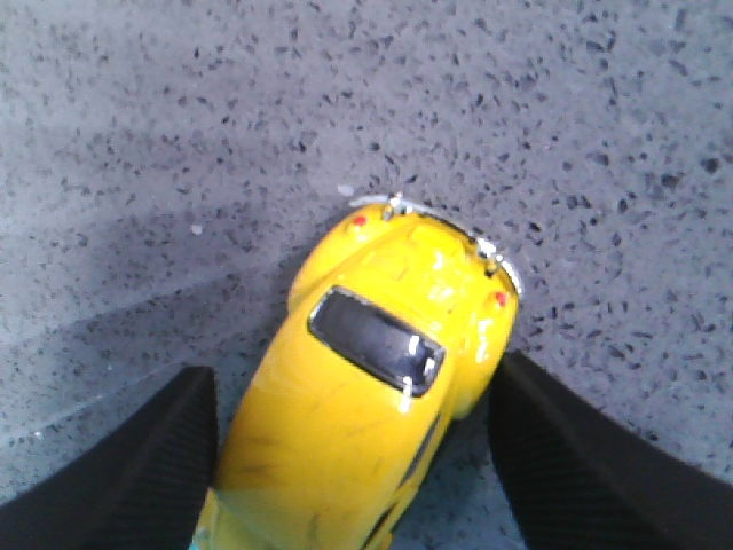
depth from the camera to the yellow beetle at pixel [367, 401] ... 4 inches
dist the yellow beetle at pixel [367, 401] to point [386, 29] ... 3 inches
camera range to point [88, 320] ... 7 inches
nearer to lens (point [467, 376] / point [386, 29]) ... point [467, 376]
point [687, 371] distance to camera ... 5 inches
